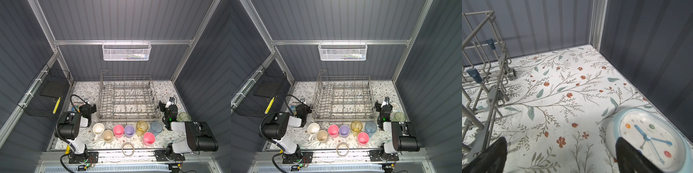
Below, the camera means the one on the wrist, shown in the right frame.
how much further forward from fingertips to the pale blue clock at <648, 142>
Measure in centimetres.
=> Around 4.3 centimetres
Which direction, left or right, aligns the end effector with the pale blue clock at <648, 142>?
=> Right
